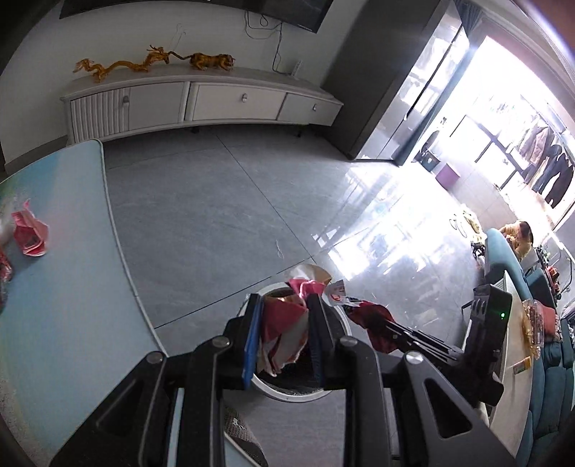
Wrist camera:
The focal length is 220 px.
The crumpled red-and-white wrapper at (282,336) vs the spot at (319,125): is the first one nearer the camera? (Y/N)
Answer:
Y
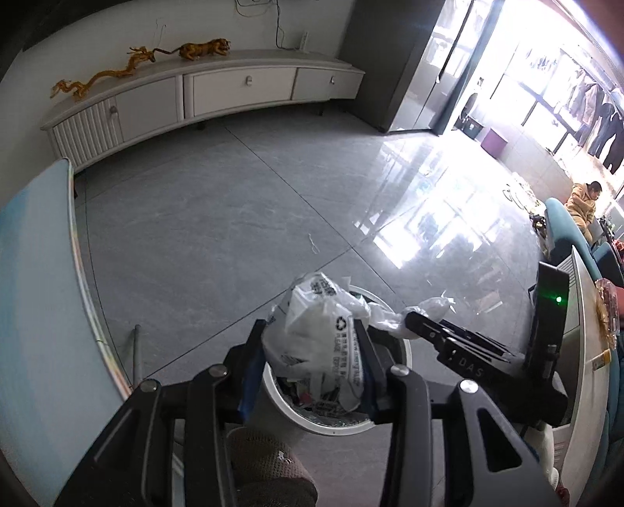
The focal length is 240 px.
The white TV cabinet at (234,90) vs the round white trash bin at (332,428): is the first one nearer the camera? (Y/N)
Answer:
N
